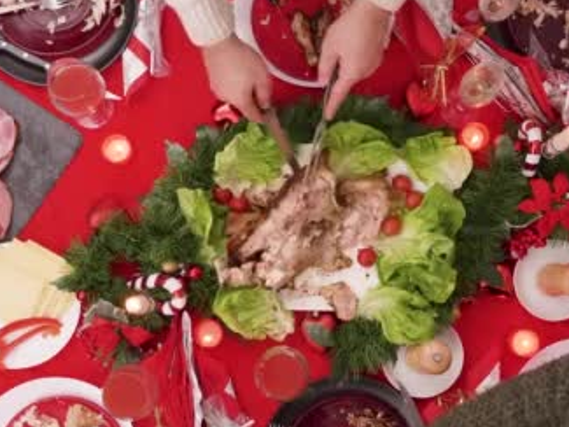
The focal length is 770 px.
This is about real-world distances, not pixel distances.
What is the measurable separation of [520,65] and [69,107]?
98 centimetres

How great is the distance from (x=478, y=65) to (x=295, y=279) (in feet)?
1.99

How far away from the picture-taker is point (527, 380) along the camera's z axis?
125cm

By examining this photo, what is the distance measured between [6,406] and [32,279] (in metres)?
0.27

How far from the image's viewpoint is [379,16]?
1463 millimetres

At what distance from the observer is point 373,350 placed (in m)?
1.57

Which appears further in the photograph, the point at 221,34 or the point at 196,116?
the point at 196,116

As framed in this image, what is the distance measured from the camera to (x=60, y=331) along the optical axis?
65.8 inches

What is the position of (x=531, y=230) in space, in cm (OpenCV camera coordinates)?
(53, 4, 162)

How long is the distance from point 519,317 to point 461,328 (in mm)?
130

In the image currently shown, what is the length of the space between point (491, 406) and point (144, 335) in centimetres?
71

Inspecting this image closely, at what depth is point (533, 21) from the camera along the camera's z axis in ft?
5.70

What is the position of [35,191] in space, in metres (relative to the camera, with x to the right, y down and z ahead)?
(-0.54, -0.05, 1.73)

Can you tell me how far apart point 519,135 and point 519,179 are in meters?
0.10

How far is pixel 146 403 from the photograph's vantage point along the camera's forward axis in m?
1.55

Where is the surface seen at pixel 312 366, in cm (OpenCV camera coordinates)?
(6, 33, 164)

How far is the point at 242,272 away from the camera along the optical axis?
1.58 m

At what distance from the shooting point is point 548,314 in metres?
1.64

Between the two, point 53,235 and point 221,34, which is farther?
point 53,235

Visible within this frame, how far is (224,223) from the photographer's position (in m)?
1.61
